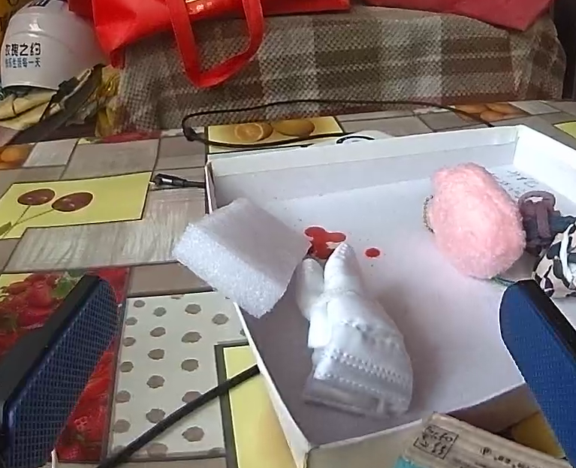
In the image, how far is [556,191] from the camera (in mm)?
363

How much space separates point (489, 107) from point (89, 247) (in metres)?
0.521

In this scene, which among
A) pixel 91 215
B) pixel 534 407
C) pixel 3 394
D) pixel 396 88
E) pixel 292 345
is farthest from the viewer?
pixel 396 88

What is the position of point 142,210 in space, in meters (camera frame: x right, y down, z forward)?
(-0.122, -0.017, 0.376)

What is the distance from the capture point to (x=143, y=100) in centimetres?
64.0

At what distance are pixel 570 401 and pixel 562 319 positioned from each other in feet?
0.065

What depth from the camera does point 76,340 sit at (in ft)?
0.298

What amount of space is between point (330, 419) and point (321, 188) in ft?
0.691

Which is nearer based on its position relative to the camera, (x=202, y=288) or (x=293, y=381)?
(x=293, y=381)

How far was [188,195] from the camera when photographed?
40.0cm

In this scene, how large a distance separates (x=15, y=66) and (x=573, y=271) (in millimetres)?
807

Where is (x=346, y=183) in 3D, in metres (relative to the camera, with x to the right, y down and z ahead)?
(0.047, -0.040, 0.372)

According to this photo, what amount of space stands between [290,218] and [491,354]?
17.9cm

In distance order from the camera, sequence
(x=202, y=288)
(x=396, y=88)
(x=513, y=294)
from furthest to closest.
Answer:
(x=396, y=88)
(x=202, y=288)
(x=513, y=294)

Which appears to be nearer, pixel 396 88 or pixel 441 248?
pixel 441 248

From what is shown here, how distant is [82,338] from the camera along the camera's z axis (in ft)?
0.305

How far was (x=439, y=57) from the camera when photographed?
2.099 ft

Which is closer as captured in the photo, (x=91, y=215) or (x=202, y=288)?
(x=202, y=288)

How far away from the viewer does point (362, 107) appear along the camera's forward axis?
2.203 feet

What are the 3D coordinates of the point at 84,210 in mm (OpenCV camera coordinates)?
(-178, -15, 379)

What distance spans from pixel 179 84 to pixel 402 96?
34.1 centimetres

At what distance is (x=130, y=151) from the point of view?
49.6cm

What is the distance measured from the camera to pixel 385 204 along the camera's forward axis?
354 mm
